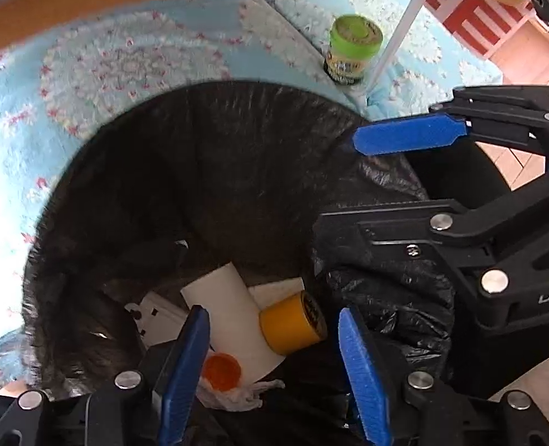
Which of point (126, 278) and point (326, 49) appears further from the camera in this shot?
point (326, 49)

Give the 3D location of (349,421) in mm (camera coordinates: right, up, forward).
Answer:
(47, -123, 183)

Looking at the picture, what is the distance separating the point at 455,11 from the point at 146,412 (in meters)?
0.483

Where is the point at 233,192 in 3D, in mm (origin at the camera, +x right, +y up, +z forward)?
(-29, 22, 242)

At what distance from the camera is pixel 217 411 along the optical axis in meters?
0.230

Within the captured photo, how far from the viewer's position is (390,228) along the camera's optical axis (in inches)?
4.24

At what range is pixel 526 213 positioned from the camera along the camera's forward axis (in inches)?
3.24

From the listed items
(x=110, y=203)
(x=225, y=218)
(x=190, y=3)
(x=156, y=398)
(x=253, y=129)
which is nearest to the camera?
(x=156, y=398)

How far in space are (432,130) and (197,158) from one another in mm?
136

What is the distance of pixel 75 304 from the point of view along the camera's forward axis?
0.137 m

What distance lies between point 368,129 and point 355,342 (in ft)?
0.362

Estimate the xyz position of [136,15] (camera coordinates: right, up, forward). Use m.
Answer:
(-0.196, 0.295, 0.391)

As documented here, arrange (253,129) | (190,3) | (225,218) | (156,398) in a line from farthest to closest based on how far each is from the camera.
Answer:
(190,3)
(225,218)
(253,129)
(156,398)

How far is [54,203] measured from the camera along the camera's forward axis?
0.131 meters

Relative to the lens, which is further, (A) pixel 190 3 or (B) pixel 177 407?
(A) pixel 190 3

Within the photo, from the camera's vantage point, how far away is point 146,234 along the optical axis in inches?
8.67

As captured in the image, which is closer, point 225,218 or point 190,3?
point 225,218

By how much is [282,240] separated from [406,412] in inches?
9.09

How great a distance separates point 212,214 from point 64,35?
35.3 centimetres

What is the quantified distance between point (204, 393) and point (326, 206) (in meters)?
0.170

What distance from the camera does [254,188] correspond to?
0.246 meters

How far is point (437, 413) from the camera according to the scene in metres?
0.061

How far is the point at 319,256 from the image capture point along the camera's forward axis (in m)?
0.289
